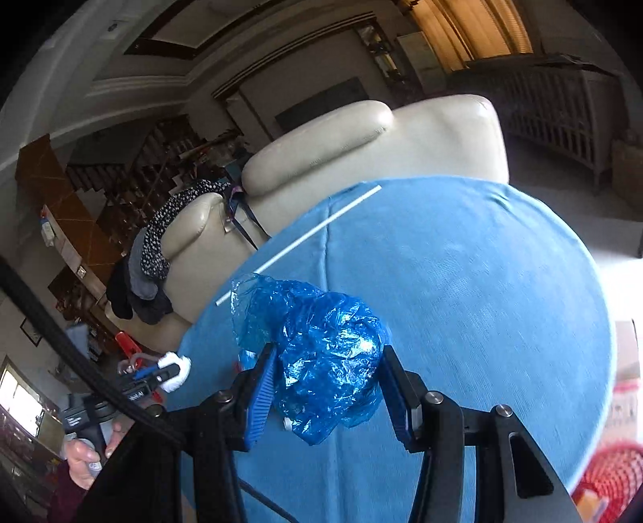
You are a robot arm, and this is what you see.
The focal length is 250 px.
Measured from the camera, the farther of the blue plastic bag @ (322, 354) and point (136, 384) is point (136, 384).
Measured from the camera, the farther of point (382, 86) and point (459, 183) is point (382, 86).
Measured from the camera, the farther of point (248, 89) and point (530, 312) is point (248, 89).
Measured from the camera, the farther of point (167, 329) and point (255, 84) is point (255, 84).
